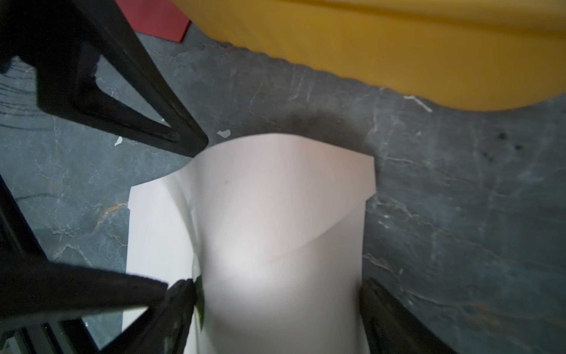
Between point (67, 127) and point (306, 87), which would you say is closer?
point (306, 87)

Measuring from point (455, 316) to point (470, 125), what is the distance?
0.079 metres

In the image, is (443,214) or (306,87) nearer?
(443,214)

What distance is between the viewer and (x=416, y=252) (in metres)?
0.092

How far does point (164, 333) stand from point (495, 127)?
15.7cm

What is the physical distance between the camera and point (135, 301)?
66mm

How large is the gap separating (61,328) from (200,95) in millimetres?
228

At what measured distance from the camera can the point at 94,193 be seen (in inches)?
7.30

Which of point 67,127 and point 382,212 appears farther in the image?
point 67,127

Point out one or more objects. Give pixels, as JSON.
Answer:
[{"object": "orange storage box", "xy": [398, 61]}]

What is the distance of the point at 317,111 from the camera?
0.388 feet

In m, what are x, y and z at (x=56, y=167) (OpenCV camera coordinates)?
(-0.240, -0.008, 0.215)

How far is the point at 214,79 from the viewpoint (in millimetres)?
150

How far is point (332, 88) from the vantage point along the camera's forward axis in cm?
11.7

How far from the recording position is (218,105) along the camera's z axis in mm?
146

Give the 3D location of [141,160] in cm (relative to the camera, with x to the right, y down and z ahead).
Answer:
(-11.5, -1.2, 16.8)

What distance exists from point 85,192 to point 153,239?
10.3 centimetres

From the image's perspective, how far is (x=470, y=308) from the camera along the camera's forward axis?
0.083 meters
